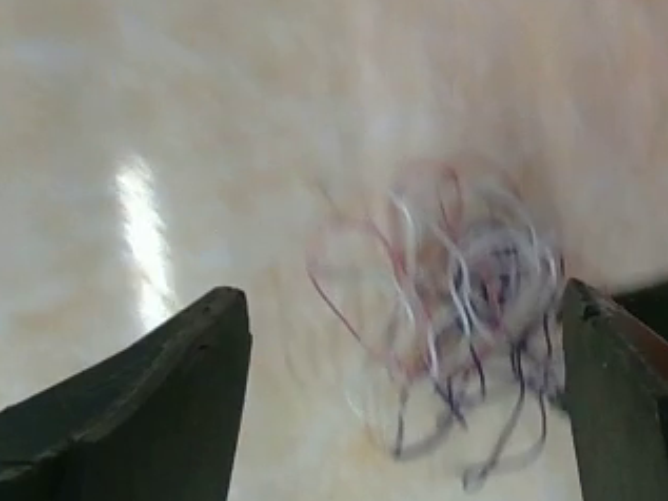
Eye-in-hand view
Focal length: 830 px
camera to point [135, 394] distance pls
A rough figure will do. Roughly 4 inches.
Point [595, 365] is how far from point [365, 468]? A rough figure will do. Roughly 11 inches.
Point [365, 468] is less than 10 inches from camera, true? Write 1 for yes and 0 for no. 0
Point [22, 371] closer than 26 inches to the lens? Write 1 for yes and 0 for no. 1
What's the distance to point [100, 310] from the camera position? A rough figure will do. Roughly 12 inches.
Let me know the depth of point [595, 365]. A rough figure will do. Roughly 5 inches.
